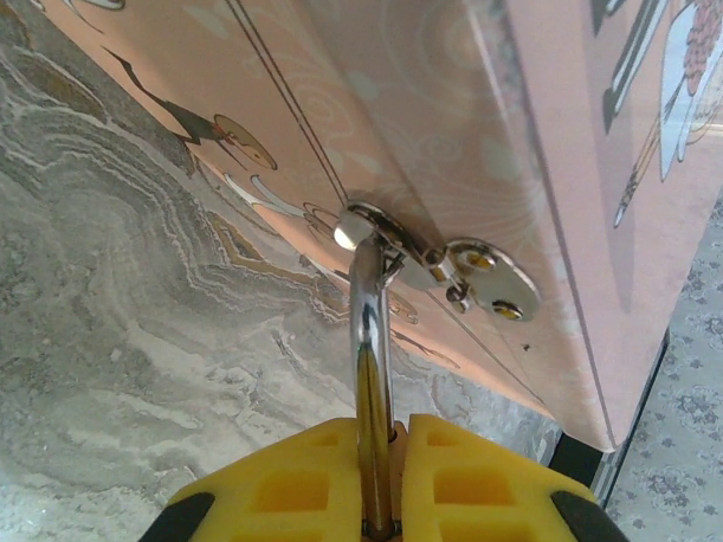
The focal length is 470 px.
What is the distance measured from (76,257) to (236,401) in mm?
63

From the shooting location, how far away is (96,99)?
8.7 cm

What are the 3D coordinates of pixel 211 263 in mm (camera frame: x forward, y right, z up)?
(117, -38, 2)

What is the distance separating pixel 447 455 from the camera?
0.240ft

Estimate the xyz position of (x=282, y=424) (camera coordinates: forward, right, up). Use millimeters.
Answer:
(155, -26, -51)

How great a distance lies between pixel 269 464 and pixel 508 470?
0.120 ft

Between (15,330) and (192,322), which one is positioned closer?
(15,330)

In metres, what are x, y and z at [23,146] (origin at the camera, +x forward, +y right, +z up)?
(0.081, -0.060, 0.022)

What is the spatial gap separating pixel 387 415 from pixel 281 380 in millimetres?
84

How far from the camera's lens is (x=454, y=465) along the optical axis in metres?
0.070

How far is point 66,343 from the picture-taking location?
3.80 inches

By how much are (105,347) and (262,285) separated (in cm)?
4.2

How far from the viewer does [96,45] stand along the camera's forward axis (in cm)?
7.6

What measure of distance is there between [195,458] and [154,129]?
90 mm

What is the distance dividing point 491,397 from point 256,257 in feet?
0.732

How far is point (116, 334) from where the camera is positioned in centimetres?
10.4

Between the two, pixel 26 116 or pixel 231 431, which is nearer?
pixel 26 116

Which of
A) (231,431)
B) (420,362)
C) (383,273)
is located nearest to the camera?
(383,273)

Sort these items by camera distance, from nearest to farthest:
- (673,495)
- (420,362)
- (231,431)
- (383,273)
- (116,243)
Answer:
(383,273) → (116,243) → (231,431) → (420,362) → (673,495)

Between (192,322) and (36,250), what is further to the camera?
(192,322)

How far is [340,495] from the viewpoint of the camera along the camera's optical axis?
63 mm

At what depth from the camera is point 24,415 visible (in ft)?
0.309

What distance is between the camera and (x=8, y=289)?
0.282ft
